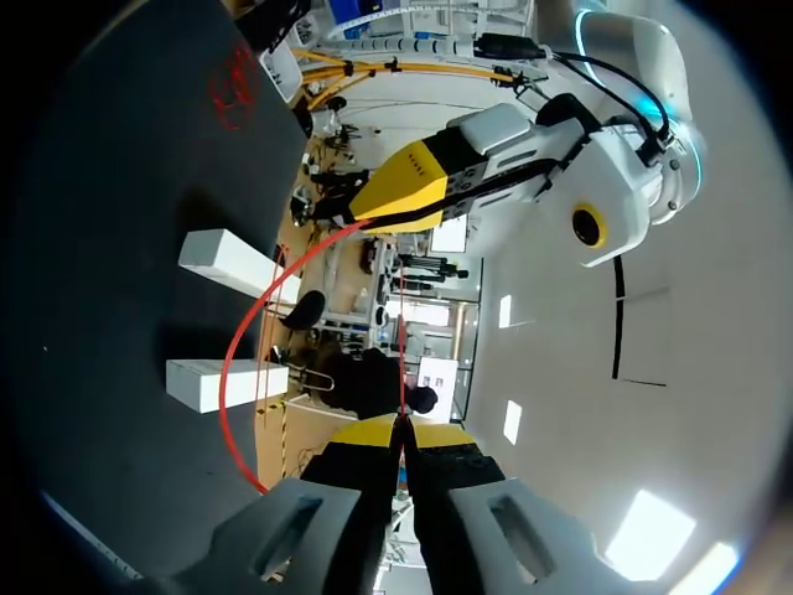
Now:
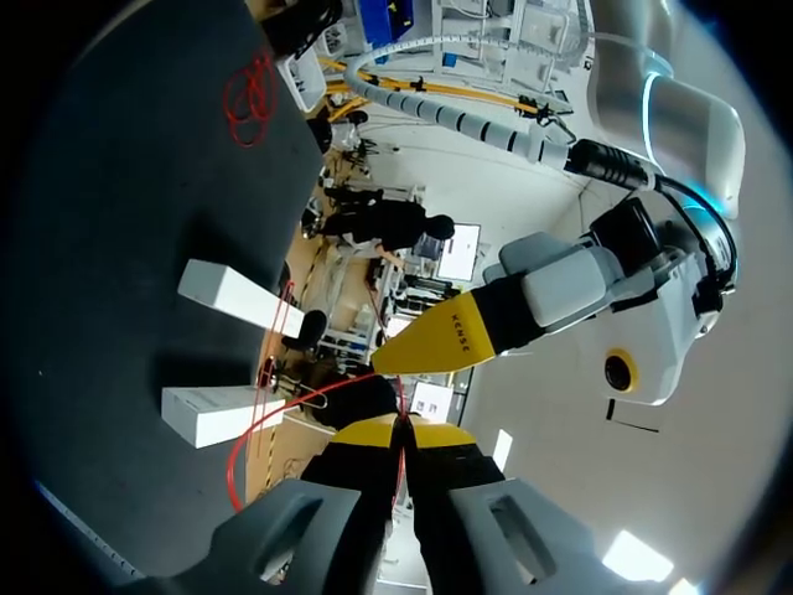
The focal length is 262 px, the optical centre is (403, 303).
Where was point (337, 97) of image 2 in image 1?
[314, 86]
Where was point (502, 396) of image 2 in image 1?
[507, 366]
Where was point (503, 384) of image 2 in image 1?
[507, 355]
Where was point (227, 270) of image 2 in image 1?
[224, 233]
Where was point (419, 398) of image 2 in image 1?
[425, 374]
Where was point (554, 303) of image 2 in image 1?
[486, 135]
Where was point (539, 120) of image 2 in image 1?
[515, 88]
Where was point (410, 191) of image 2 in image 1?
hidden
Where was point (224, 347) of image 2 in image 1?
[225, 319]
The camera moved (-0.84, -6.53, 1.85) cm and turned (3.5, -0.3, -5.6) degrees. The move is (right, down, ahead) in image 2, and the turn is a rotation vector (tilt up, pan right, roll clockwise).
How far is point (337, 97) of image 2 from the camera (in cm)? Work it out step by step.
Match in image 1: (314, 86)
Lens distortion: too large to triangulate
Depth ≈ 159.5 cm
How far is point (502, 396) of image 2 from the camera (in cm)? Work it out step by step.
Match in image 1: (507, 366)
Lens distortion: too large to triangulate
Depth ≈ 397.5 cm
